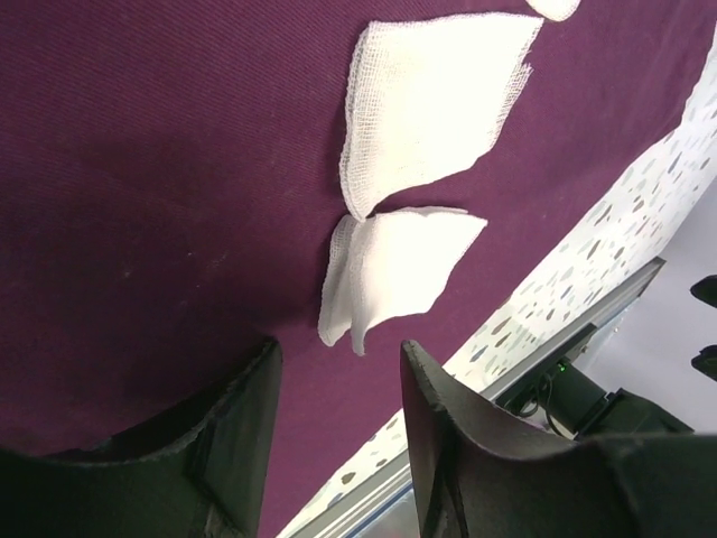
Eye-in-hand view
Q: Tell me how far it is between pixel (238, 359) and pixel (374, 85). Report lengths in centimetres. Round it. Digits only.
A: 9
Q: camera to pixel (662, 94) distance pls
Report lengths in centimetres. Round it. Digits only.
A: 24
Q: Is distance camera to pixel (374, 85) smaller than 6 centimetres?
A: no
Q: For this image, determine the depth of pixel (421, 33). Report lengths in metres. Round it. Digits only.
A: 0.11
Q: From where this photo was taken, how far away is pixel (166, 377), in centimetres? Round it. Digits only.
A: 12
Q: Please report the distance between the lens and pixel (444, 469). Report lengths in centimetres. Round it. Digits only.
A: 8
